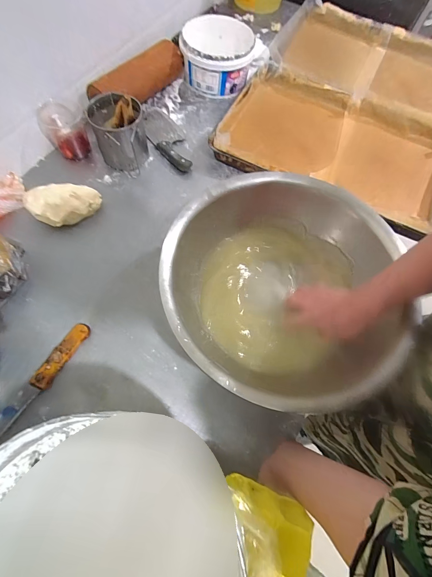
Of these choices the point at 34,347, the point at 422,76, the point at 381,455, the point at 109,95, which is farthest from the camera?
the point at 422,76

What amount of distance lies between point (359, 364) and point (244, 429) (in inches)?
9.32

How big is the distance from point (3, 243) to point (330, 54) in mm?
1203

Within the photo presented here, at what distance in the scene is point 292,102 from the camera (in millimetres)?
829

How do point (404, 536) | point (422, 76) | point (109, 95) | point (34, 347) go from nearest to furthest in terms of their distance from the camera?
point (404, 536) → point (34, 347) → point (109, 95) → point (422, 76)

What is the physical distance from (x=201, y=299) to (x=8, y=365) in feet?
1.199

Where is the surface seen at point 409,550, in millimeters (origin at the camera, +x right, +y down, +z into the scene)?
(144, 194, 204)

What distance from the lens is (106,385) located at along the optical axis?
49.8 cm

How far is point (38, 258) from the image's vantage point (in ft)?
1.904

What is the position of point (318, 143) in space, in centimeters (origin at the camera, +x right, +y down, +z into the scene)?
(28.5, -40.5, 76.8)

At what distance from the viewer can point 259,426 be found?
19.01 inches

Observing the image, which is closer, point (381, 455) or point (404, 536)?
point (404, 536)

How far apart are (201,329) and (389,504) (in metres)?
0.350

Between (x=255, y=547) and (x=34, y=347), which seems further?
(x=34, y=347)

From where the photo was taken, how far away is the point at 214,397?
498 millimetres

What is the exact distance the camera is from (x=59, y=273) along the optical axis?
1.882 ft

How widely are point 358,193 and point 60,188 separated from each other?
0.718 meters

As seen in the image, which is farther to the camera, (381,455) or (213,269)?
(213,269)

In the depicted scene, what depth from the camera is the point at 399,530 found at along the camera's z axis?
215 millimetres

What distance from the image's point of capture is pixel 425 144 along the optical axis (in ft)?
2.559

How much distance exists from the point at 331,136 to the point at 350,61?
0.452m

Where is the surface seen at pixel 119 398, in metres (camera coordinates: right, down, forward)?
(-0.172, 0.196, 0.491)

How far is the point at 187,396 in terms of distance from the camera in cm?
49.6
